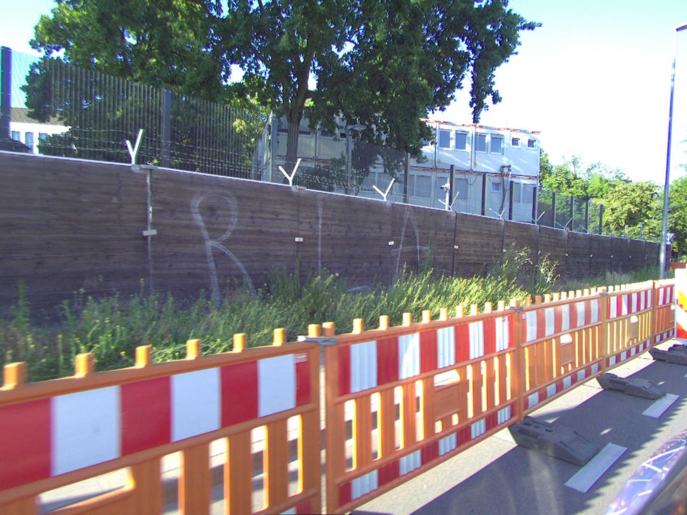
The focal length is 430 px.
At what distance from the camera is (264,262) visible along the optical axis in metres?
6.78

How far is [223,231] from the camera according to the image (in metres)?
6.22

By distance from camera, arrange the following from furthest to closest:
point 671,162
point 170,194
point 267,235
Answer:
1. point 671,162
2. point 267,235
3. point 170,194

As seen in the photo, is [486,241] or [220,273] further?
[486,241]

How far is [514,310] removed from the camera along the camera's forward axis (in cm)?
924

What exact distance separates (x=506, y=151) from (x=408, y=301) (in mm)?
22496

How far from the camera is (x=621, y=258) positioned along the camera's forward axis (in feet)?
64.6

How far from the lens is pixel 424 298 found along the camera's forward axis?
789 cm

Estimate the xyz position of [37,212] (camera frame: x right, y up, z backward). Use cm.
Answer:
(-348, 49, -461)

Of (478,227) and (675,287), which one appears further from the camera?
(478,227)

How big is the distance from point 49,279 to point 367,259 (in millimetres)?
5400

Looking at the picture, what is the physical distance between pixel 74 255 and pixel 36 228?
490mm

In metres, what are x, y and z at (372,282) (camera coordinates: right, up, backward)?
(0.55, -0.46, -8.46)

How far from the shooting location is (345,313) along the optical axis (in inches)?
257

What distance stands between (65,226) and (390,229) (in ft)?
19.4

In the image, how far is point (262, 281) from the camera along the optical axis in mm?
6752

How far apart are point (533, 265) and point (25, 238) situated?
13.2 m

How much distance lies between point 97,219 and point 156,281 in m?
1.06

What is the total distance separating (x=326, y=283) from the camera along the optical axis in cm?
688

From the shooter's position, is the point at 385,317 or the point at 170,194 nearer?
the point at 170,194

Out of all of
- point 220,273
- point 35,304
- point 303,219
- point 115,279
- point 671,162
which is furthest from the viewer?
point 671,162

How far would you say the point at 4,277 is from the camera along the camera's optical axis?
4441 millimetres

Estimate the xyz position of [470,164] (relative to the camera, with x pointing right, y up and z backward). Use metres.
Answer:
(7.65, 5.43, -26.35)
